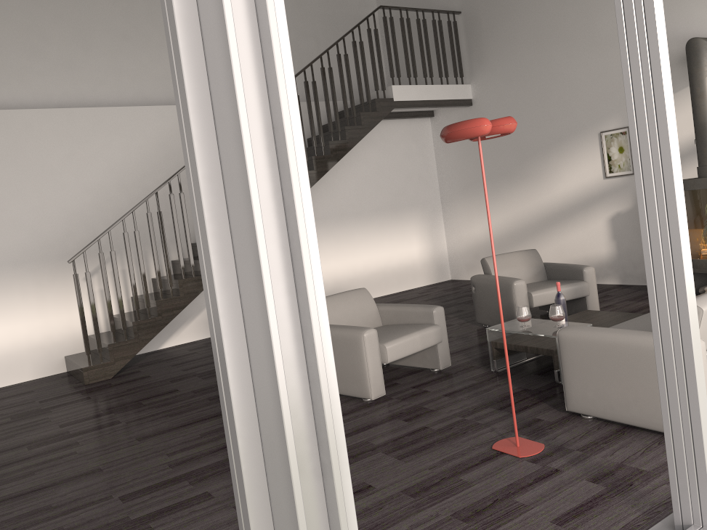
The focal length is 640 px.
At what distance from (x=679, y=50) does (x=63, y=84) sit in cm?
747

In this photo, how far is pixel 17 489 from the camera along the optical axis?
4.00m

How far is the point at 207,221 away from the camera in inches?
55.1

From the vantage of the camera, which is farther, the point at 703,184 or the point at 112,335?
the point at 112,335

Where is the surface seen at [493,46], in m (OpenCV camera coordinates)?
(2.01, -3.13, 9.07)

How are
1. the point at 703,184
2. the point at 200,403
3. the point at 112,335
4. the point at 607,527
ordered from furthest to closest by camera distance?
the point at 112,335 → the point at 703,184 → the point at 200,403 → the point at 607,527

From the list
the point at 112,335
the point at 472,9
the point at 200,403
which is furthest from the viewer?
the point at 472,9

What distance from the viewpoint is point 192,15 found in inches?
54.2

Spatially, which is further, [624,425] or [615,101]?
[615,101]

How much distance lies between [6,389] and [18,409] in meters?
1.11

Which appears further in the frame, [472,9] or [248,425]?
[472,9]

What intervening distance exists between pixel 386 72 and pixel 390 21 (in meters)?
2.37

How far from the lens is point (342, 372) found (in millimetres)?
4839

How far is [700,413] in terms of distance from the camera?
7.72 feet

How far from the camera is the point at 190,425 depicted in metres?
4.78

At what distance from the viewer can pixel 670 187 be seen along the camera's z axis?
2292 millimetres

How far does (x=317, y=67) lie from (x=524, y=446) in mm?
8195

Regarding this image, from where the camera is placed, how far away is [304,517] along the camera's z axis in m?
1.39

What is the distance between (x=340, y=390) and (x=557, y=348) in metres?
1.61

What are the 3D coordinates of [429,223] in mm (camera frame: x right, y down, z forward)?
(1238, -679, 10421)

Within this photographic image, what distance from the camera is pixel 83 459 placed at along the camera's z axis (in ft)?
14.3

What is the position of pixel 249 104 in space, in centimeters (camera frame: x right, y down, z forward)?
(-22, -34, 137)

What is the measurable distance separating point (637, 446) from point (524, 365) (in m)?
1.76
